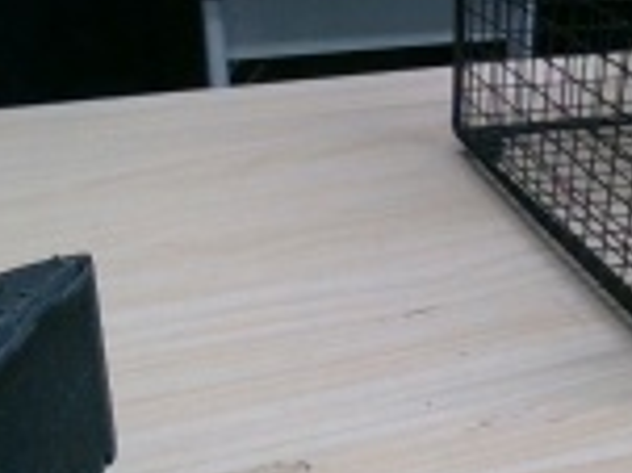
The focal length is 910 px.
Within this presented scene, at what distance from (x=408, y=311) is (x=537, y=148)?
6.09 inches

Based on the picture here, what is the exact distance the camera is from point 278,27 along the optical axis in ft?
6.475

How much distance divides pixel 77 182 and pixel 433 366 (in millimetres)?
207

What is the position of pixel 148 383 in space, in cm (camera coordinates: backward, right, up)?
(-27.0, -4.6, -4.2)

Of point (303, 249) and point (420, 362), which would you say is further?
point (303, 249)

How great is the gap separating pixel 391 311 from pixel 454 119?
0.477 feet

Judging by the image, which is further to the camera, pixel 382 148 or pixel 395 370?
pixel 382 148

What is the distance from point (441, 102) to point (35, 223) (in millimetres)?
216

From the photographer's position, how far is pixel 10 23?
1.957 metres

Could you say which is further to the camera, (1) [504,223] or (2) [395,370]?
(1) [504,223]

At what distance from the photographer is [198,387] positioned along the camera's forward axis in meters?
0.266

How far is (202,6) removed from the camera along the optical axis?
1898mm

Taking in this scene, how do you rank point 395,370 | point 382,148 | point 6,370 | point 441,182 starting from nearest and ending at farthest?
point 6,370
point 395,370
point 441,182
point 382,148

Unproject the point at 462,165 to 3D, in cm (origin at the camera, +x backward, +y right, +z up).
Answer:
(-40.6, 6.7, 3.2)

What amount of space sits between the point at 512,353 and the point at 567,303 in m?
0.035

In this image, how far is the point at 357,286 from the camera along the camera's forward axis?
0.313 meters

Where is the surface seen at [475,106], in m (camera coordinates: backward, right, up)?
(-0.470, 0.084, 0.068)

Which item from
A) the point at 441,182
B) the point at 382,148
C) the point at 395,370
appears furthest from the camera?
the point at 382,148

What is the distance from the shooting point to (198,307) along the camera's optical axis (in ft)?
1.007

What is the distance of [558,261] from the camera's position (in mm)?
320

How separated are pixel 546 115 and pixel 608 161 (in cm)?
6.9

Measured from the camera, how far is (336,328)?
29.0 centimetres

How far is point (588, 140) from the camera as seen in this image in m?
0.424
